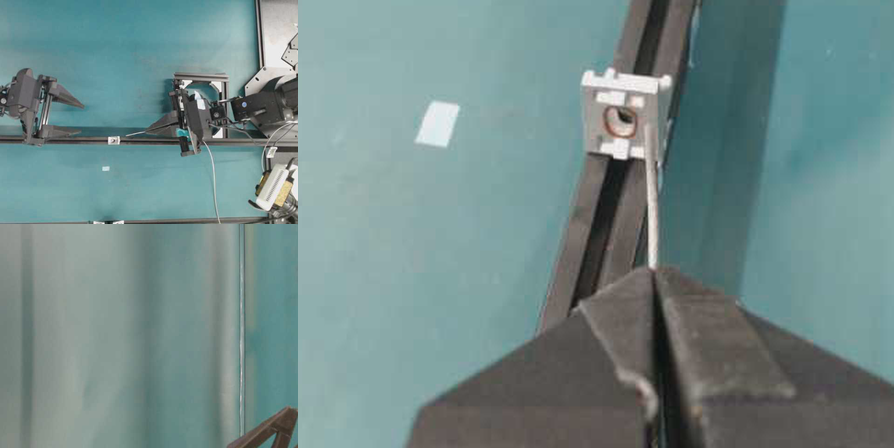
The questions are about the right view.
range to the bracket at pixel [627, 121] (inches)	9.1
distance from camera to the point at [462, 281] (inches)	10.4
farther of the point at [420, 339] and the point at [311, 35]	point at [311, 35]
